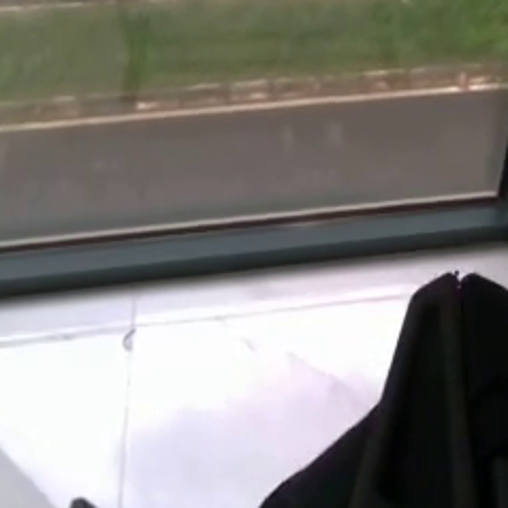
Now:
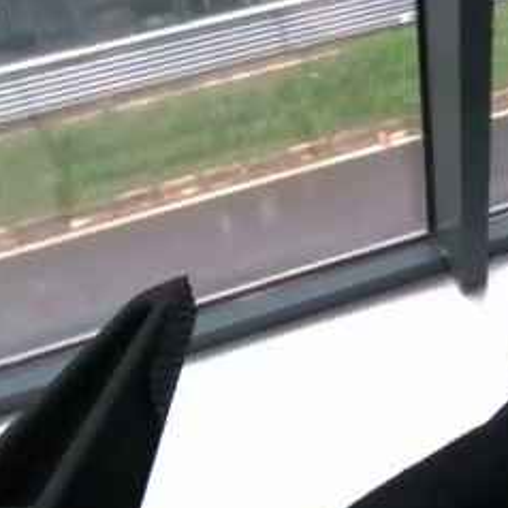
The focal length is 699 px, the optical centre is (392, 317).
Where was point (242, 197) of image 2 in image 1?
[309, 113]
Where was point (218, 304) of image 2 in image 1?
[268, 225]
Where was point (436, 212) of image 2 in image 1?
out of view
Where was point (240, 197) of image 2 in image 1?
[306, 113]
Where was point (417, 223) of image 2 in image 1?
[489, 181]
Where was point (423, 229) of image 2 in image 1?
[494, 190]
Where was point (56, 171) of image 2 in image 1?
[130, 50]
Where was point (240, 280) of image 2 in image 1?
[294, 204]
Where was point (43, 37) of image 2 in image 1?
out of view
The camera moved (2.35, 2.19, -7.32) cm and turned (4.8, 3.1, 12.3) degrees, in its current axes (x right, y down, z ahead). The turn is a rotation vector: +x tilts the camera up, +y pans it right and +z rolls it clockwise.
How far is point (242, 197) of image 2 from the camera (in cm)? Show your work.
In image 1: (309, 113)
Lens distortion: small
Corrected for the turn = (309, 113) rotated by (-4.8, -3.1, -12.3) degrees = (238, 199)
Disparity in x = 238 - 242 = -4 px, too small to triangulate
Depth by eye ≈ 145.1 cm
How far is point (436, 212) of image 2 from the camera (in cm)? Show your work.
In image 1: out of view, so can't triangulate
Depth by eye ≈ 164.5 cm
